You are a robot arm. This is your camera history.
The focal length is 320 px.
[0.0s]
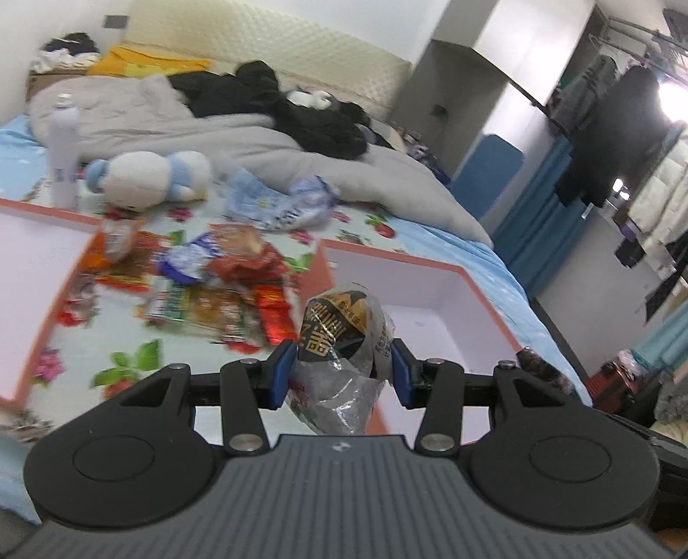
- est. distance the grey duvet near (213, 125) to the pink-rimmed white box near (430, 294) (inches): 26
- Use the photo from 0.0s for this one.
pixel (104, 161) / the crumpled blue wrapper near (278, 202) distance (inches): 14
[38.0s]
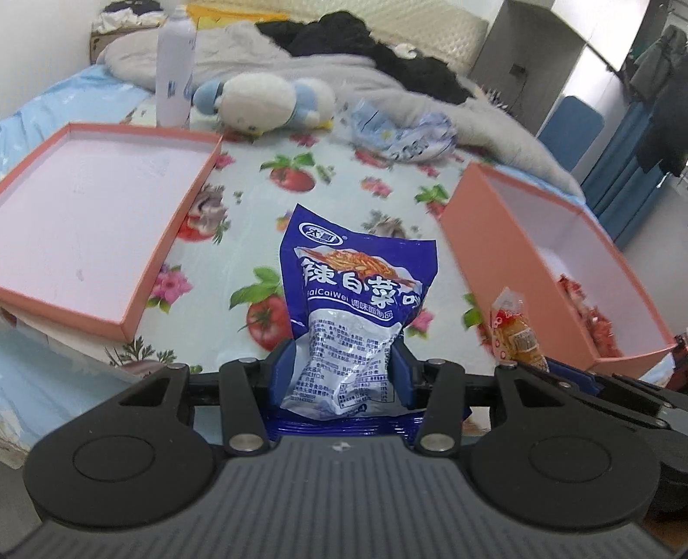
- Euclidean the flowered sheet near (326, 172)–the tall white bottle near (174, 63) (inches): 12
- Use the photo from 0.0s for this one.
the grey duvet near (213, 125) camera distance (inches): 28
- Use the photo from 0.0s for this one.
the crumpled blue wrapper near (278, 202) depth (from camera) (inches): 25
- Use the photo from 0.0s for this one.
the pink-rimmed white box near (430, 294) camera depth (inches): 24
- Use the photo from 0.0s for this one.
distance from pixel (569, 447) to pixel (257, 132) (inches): 34
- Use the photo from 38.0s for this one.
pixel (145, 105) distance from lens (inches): 20
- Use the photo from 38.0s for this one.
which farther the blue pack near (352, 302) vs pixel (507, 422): blue pack near (352, 302)
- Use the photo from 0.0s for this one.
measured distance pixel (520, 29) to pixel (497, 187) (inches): 40
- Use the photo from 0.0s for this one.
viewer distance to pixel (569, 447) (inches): 2
